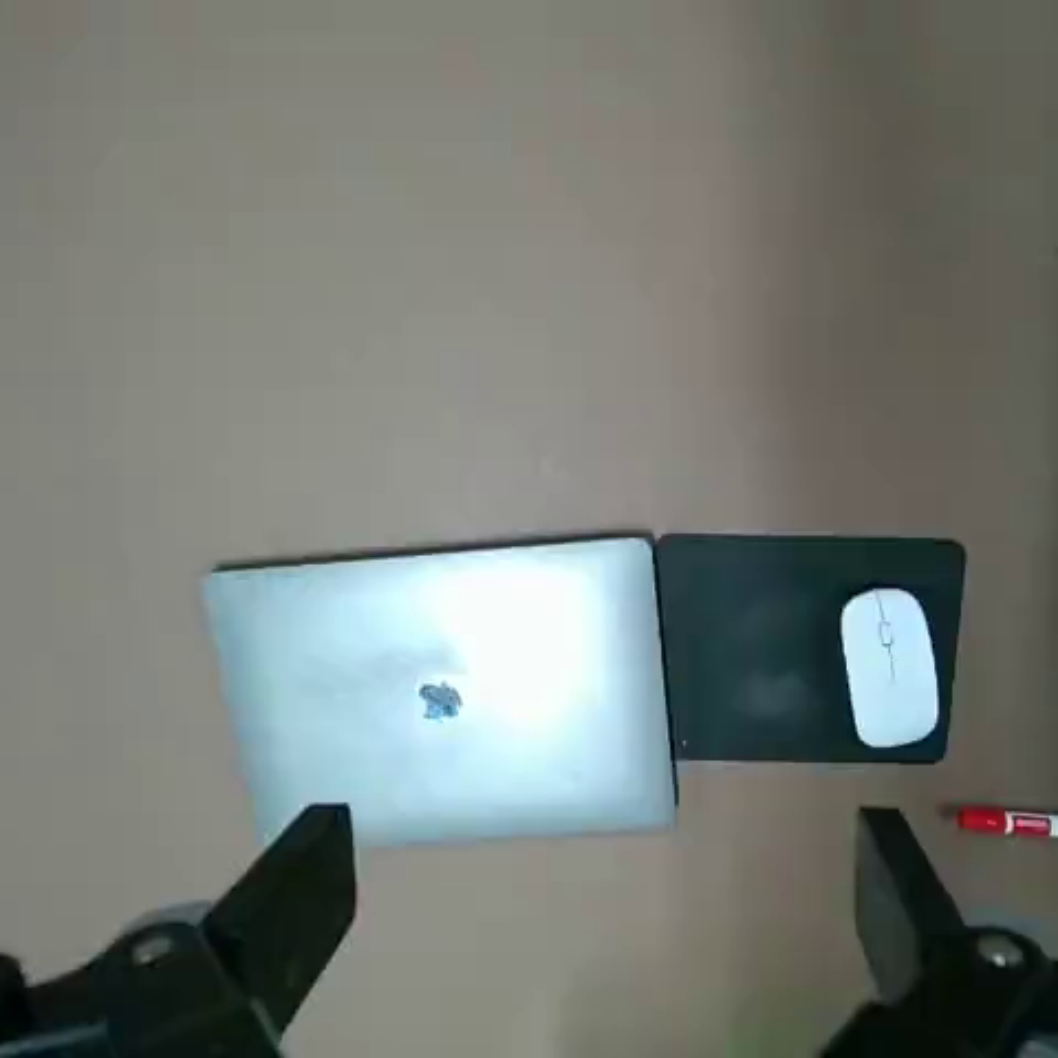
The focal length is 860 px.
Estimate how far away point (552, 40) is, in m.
0.510
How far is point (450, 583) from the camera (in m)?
0.575
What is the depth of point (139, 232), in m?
0.536
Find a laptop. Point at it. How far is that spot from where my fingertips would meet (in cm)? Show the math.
Where the fingertips would meet: pixel (611, 818), depth ≈ 15.6 cm
Laptop: pixel (468, 695), depth ≈ 59.3 cm
Ahead = object depth - fingertip depth = 59.3 - 15.6 = 43.7 cm
Right of the fingertips ≈ -12.2 cm
Down from the fingertips ≈ 5.6 cm
Distance = √(ahead² + right² + down²) = √(43.7² + (-12.2)² + 5.6²) = 45.7 cm
